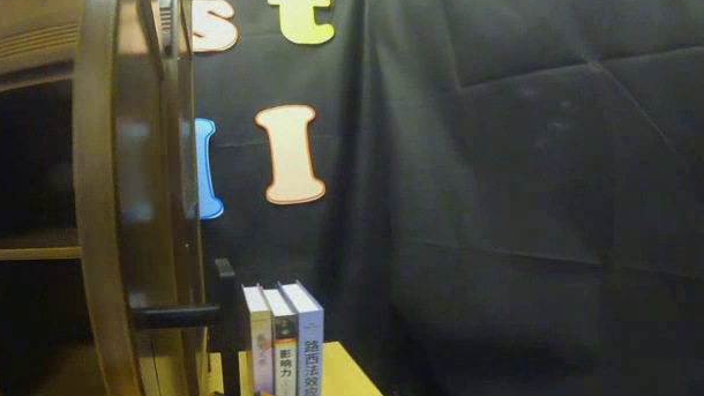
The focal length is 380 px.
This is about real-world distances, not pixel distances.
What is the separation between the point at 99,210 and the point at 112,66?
72 millimetres

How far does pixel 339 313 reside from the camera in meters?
1.044

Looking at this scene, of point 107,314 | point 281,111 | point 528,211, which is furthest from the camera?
point 281,111

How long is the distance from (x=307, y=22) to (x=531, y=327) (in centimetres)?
108.3

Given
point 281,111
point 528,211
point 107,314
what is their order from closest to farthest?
1. point 107,314
2. point 528,211
3. point 281,111

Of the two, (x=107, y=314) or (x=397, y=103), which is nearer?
(x=107, y=314)

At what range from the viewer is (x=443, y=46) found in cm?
92.8

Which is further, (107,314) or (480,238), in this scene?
(480,238)

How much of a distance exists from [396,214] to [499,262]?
0.333 m

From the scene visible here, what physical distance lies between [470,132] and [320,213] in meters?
0.473

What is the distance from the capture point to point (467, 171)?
0.857m

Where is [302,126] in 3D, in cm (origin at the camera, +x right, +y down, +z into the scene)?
(-12.9, -22.7, 101.4)

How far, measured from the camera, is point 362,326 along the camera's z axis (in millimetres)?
1047

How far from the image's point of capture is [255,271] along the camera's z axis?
3.214 feet

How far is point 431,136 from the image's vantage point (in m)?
0.967

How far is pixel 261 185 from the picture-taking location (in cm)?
98.3

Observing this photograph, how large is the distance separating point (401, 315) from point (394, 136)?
0.542 meters

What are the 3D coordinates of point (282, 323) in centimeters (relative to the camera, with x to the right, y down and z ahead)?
(-9.2, 20.2, 48.9)

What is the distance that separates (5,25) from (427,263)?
98.5 cm

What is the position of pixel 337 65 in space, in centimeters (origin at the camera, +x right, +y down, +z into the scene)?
(-2.0, -44.5, 104.4)

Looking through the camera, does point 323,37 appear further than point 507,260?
Yes

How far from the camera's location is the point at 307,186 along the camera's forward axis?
1015 millimetres

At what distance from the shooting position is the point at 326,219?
103.4 centimetres
